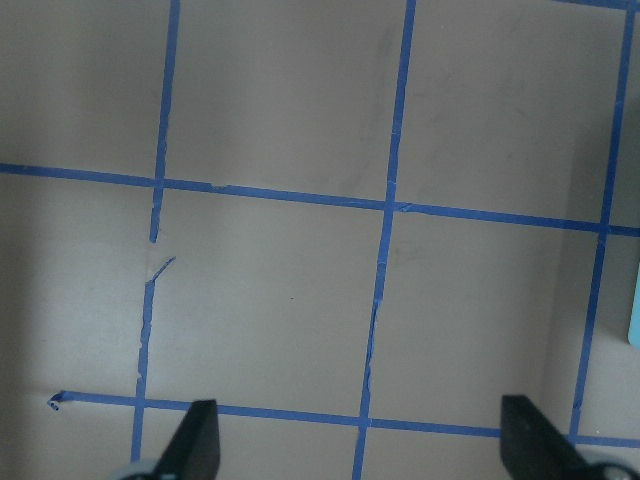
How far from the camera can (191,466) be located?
0.12m

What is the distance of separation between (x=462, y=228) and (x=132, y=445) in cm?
43.4

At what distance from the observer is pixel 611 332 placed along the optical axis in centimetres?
51.7

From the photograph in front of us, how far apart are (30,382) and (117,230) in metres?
0.19

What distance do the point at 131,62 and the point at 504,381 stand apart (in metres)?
0.53

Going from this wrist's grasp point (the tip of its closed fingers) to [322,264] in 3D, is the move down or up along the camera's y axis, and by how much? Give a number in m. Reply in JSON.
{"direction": "up", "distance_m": 0.030}

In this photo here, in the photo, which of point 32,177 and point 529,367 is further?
point 529,367

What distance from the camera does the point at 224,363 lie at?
505 mm

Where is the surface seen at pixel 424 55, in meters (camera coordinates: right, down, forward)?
(0.105, -0.193, 0.491)

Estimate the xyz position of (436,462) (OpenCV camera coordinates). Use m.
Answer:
(0.124, 0.254, 0.520)

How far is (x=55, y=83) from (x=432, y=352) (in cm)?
49.4

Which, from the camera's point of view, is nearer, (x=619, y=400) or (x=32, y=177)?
(x=32, y=177)

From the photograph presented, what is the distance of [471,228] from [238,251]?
0.834ft

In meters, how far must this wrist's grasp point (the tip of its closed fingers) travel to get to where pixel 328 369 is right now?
0.36

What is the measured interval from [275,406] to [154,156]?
0.986ft

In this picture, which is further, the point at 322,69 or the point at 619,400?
the point at 619,400

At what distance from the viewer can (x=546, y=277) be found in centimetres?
51.0

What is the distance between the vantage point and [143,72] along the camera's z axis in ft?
1.58

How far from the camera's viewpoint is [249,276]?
500 millimetres

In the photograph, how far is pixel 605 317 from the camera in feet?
1.69

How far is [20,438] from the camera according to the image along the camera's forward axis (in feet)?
1.65

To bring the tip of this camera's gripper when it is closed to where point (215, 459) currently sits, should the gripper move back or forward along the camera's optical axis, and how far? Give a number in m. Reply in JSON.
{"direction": "back", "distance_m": 0.018}

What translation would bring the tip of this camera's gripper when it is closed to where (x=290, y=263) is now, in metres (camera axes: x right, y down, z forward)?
(-0.049, -0.031, 0.341)

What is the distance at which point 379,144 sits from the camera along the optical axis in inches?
19.49

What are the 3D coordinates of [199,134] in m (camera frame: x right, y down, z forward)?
(-0.134, -0.108, 0.488)
